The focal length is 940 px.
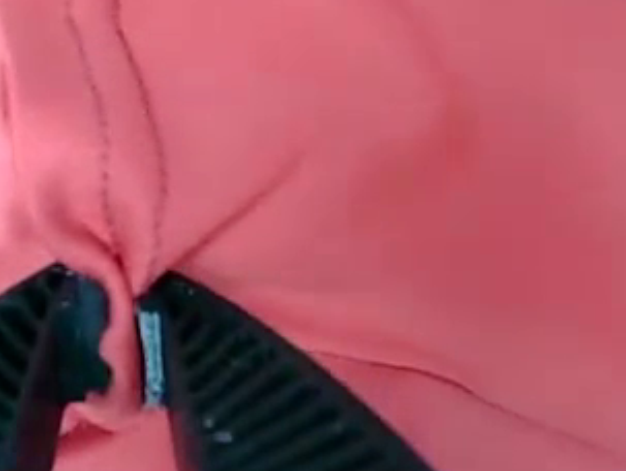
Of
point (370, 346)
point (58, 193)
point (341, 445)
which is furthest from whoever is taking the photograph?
point (370, 346)

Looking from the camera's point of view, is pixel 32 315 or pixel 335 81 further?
pixel 335 81

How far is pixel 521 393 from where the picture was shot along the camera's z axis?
0.187 metres

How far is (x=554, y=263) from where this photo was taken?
178mm

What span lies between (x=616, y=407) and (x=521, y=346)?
0.024 metres

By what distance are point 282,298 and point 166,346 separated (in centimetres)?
4.9

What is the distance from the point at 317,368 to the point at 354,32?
0.063 metres

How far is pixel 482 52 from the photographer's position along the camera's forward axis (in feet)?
0.516

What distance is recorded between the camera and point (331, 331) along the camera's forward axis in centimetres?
17.2

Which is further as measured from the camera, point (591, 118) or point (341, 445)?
point (591, 118)

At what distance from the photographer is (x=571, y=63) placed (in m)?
0.161

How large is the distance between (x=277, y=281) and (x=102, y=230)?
37 millimetres

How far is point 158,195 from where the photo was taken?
5.77 inches

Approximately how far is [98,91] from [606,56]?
0.083 meters

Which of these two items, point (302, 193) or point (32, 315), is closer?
point (32, 315)

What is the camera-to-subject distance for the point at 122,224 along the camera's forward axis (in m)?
0.141

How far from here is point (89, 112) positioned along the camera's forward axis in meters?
0.141

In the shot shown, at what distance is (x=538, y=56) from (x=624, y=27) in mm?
14

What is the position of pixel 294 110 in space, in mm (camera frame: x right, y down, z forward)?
(-3, -20, 152)

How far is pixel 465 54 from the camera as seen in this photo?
0.157m

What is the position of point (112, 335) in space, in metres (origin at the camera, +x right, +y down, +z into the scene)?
(-0.027, 0.014, 0.126)

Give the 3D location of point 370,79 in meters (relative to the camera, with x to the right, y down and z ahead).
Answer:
(0.009, -0.025, 0.154)

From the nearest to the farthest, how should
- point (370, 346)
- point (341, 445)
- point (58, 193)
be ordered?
point (341, 445), point (58, 193), point (370, 346)
